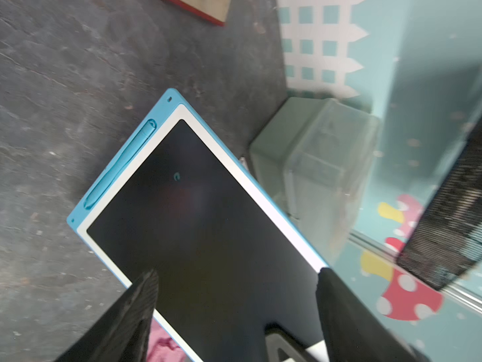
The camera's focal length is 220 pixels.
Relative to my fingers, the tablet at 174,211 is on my left.
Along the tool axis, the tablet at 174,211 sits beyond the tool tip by 10.9 cm.
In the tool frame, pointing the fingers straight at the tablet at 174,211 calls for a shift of 5.9 cm to the left and 5.3 cm down.
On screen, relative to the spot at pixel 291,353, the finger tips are higher.
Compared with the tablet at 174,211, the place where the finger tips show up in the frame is lower.
